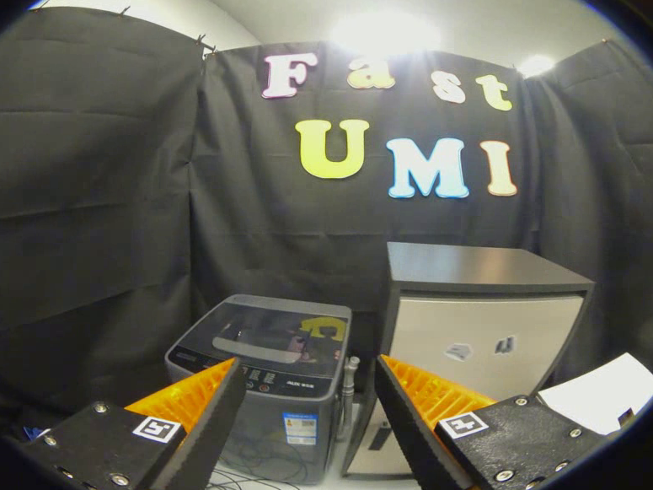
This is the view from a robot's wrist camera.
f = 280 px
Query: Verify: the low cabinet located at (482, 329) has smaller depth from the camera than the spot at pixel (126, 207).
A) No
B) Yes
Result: B
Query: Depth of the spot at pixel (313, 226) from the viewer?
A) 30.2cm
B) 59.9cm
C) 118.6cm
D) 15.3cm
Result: C
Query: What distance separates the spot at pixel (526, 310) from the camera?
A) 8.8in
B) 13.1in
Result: B
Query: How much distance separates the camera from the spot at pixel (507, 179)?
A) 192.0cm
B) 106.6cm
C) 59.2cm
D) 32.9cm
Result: B
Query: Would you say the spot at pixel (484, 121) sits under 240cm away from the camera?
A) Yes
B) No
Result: A
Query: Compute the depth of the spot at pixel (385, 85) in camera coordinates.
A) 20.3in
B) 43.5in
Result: B
